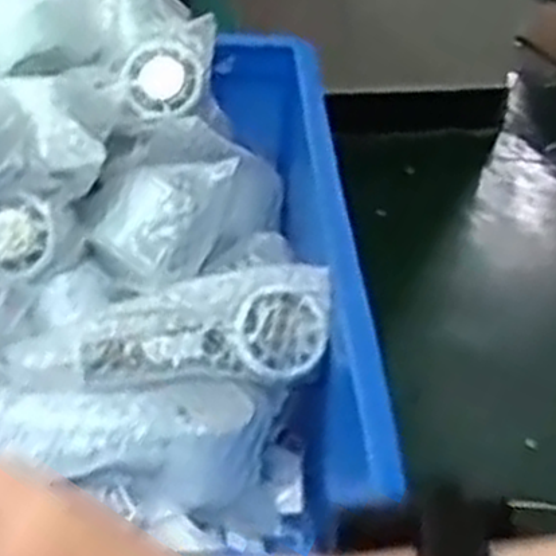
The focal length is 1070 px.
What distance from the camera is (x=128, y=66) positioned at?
0.72m

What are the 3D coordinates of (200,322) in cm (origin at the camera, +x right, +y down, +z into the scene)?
(-4.6, 2.6, 64.1)

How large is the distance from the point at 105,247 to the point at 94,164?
0.06m

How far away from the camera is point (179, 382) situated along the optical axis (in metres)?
0.63

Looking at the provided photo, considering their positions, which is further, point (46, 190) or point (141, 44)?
point (141, 44)

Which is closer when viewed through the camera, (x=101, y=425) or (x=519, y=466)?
(x=101, y=425)

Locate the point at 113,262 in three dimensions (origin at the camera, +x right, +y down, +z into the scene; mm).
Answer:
(-105, -10, 682)

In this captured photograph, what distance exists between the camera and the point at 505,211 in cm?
219.7

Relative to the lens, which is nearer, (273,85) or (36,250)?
(36,250)

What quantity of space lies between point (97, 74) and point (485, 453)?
1116 mm

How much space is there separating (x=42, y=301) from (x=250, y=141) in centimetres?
26.7

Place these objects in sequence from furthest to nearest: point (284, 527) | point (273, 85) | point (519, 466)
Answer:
1. point (519, 466)
2. point (273, 85)
3. point (284, 527)

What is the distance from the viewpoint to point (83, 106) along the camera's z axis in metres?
0.69

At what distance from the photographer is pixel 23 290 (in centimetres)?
66.0

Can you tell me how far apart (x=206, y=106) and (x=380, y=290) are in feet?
4.91

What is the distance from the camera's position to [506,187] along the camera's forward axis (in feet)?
7.29

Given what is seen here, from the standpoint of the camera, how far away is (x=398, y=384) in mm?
2192

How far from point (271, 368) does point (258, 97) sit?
0.28 metres

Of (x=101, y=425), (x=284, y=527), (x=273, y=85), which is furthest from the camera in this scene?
(x=273, y=85)

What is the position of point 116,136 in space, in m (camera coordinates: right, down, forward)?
(-0.111, -0.097, 0.724)

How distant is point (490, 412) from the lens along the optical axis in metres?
1.69

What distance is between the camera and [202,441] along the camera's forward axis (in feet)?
2.01

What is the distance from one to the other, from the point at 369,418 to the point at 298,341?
90mm
